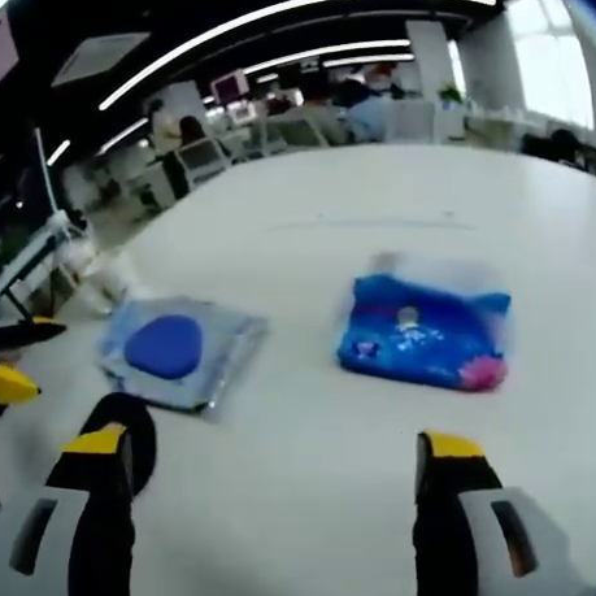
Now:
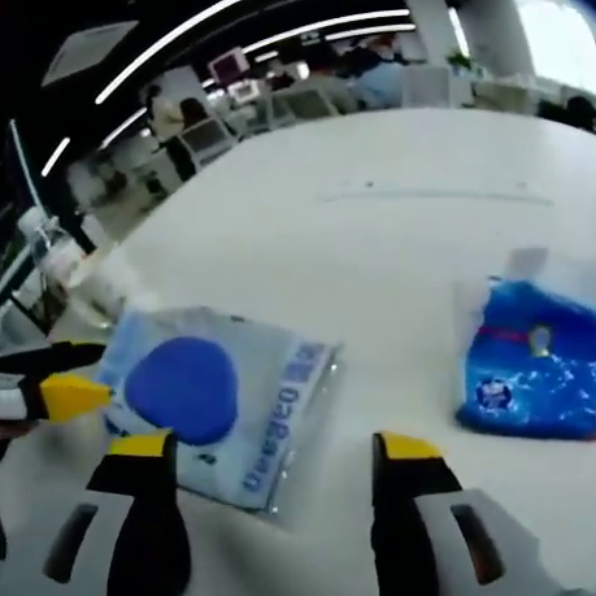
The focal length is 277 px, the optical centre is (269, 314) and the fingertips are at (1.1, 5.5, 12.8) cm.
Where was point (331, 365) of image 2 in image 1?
[263, 330]
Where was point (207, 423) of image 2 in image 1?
[178, 365]
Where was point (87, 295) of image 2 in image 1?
[98, 284]
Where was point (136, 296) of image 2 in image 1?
[135, 288]
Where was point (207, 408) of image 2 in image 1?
[179, 356]
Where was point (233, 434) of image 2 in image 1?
[194, 370]
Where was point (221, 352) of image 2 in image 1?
[194, 323]
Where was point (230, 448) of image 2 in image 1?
[191, 378]
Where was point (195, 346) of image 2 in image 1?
[177, 320]
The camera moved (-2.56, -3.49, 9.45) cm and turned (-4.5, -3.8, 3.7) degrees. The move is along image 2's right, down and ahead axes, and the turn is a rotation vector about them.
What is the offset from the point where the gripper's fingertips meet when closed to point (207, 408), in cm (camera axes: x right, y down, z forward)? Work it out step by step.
In image 1: (179, 356)
Lens distortion: small
Corrected for the turn = (179, 356) rotated by (4.5, 3.8, -3.7) degrees = (202, 338)
Disparity in y = 338 - 408 = -70 px
Pixels from centre = 338 - 314 = 24 px
Depth = (focal length * move down - pixels from centre * move ahead) / disparity = (277 * (-3.49) - 24 * 9.45) / (-70) = (-966.73 - 226.8) / (-70) = -1193.53 / (-70) = 17.1 cm
Right of the camera ~ -4.1 cm
Down from the camera ~ 6.1 cm
From the fingertips = (right, down, depth) - fingertips = (-4.1, 6.1, 17.1) - (1.1, 5.5, 12.8) = (-5.2, 0.6, 4.3) cm
Between the fingers? no
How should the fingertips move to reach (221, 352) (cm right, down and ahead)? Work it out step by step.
In image 1: (194, 323)
Lens distortion: small
Corrected for the turn = (194, 323) rotated by (4.5, 3.8, -3.7) degrees = (213, 305)
Disparity in y = 305 - 352 = -47 px
Pixels from centre = 305 - 314 = -9 px
Depth = (focal length * move down - pixels from centre * move ahead) / disparity = (277 * (-3.49) - (-9) * 9.45) / (-47) = (-966.73 - (-85.05)) / (-47) = -881.68 / (-47) = 18.8 cm
Right of the camera = (x - centre x) * depth / focal length = (221 - 269) * 18.8 / 277 = -3.3 cm
Down from the camera = (y - centre y) * depth / focal length = (352 - 314) * 18.8 / 277 = 2.6 cm
From the fingertips = (right, down, depth) - fingertips = (-3.3, 2.6, 18.8) - (1.1, 5.5, 12.8) = (-4.4, -2.9, 6.0) cm
Between the fingers? no
